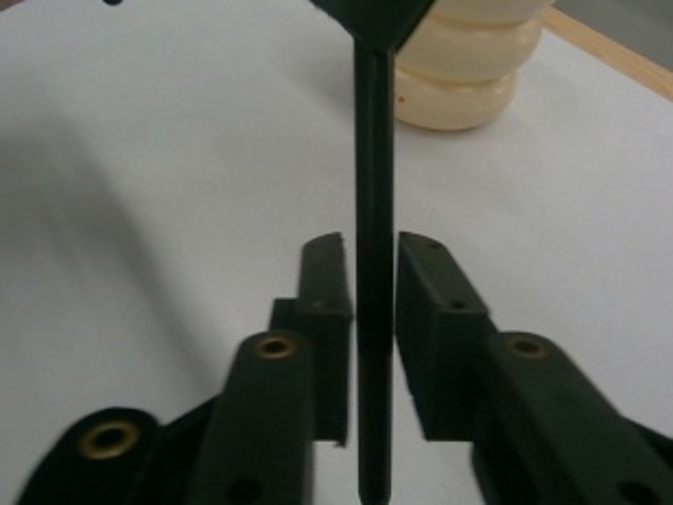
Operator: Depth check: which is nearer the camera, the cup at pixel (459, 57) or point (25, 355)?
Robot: point (25, 355)
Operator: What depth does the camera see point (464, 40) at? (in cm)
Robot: 23.6
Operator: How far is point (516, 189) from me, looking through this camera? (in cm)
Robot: 26.2
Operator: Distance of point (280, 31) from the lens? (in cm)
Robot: 34.3
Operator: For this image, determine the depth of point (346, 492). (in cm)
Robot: 15.6
